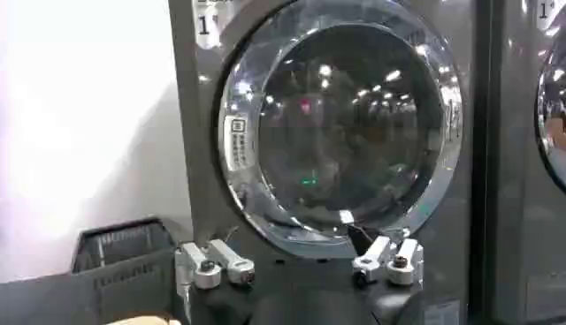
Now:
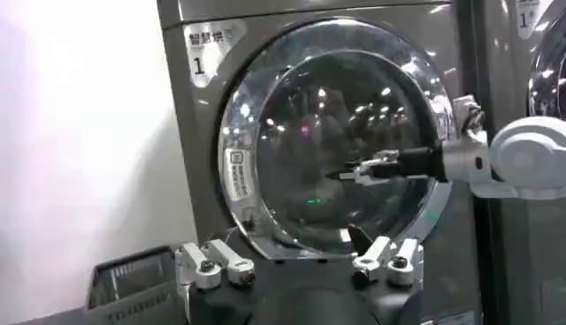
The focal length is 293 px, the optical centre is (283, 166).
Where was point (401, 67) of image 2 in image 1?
[415, 48]
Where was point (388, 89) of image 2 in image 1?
[397, 72]
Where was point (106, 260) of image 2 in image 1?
[93, 226]
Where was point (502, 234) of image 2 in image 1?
[496, 228]
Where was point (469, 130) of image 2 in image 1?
moved
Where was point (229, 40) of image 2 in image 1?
[239, 1]
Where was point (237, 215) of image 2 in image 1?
[234, 189]
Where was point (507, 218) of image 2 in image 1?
[502, 213]
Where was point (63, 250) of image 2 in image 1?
[50, 214]
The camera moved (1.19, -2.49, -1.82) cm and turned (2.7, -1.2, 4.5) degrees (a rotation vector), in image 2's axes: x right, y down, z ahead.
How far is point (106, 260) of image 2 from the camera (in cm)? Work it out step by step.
Same point in image 1: (93, 226)
Lens distortion: small
Corrected for the turn = (93, 226) rotated by (-2.7, 1.2, -4.5) degrees = (105, 254)
Parallax in y = 254 − 260 = -6 px, too small to triangulate
Depth by eye ≈ 126.8 cm
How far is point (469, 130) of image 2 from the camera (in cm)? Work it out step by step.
Same point in image 1: it moved, so can't triangulate
Depth by eye ≈ 40.2 cm
